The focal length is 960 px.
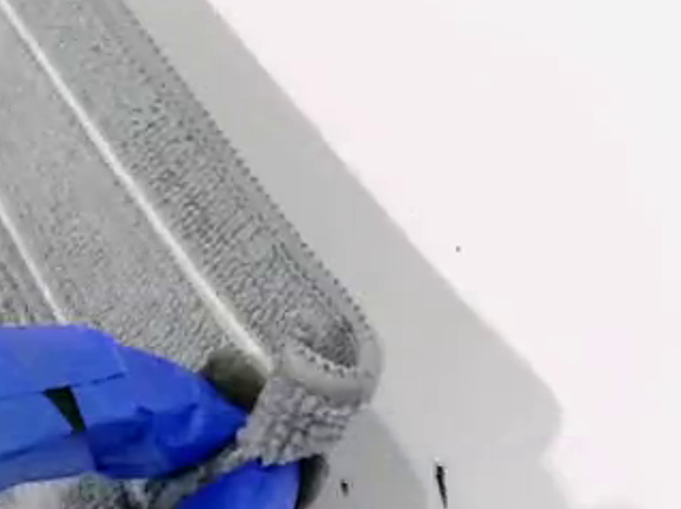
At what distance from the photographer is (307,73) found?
0.628 feet

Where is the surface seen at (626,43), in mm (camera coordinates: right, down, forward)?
(48, -35, 164)

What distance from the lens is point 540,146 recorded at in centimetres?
17.4

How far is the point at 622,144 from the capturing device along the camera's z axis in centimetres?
16.8

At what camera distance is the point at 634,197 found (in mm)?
168

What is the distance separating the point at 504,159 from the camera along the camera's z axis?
0.18 m

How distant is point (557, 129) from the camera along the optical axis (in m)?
0.17

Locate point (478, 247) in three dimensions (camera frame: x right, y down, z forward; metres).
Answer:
(0.026, -0.001, 0.181)

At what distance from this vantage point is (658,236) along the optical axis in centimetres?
16.7

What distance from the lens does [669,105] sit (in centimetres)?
16.3

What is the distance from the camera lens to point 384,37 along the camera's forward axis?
0.18m

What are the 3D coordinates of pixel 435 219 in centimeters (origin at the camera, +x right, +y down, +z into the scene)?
(1.8, -0.7, 18.4)
